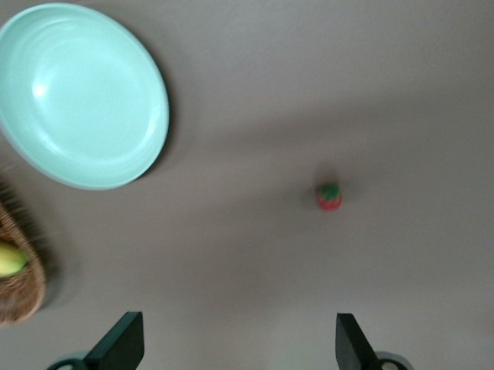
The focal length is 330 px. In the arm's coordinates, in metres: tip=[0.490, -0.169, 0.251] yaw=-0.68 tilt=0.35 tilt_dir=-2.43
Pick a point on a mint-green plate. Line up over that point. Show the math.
Mint-green plate: at (78, 94)
Going straight down, the gripper lands at: (265, 159)
Offset right in the image ≈ -0.215 m
Offset up in the image ≈ 0.081 m
Image right, in the arm's axes = (cos(yaw), sin(yaw)) = (cos(-0.68), sin(-0.68)) = (0.778, -0.629)
Image up, in the arm's axes = (-sin(yaw), cos(yaw)) = (0.629, 0.778)
Move = offset right · image right + offset up · image up = -0.215 · (0.778, -0.629) + 0.081 · (0.629, 0.778) = (-0.116, 0.198) m
Goal = tip + move = (0.490, -0.169) + (-0.116, 0.198) = (0.374, 0.029) m
Length of the move = √((-0.116)² + 0.198²) = 0.229 m
Lined up before the move (within 0.02 m)? 0.229 ≥ 0.02, so no
